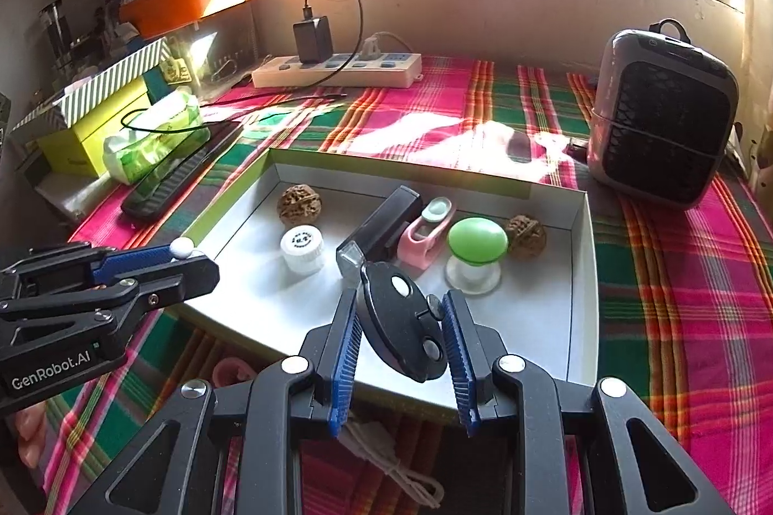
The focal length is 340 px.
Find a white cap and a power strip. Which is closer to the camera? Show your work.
White cap: at (300, 243), depth ~ 20.4 cm
Power strip: at (393, 68), depth ~ 40.2 cm
Compare the depths: 20.4 < 40.2
Closer to the camera: white cap
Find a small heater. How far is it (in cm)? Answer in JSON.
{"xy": [666, 98], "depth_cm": 17.3}
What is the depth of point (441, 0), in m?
0.464
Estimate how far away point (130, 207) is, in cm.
26.8
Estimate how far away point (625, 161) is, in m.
0.217
